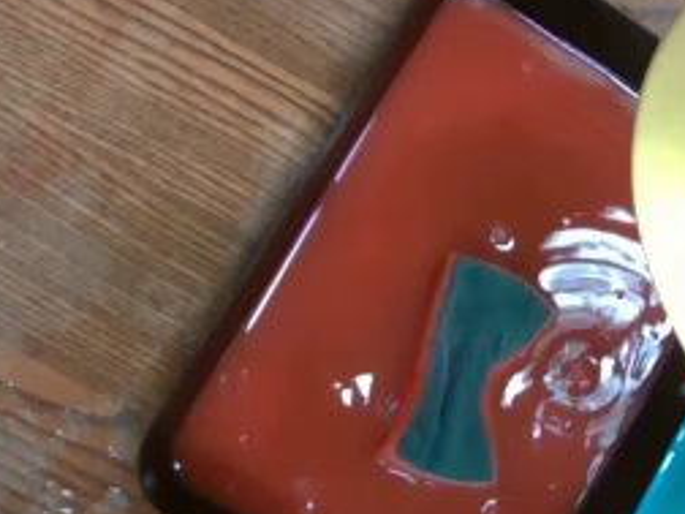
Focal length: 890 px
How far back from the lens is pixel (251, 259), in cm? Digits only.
39
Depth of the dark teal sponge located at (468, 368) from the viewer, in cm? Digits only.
38
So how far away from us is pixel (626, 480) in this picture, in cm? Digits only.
38
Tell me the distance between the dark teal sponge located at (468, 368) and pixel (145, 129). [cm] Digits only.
17
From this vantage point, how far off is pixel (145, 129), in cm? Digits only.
39
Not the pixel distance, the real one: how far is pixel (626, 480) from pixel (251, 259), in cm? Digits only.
19
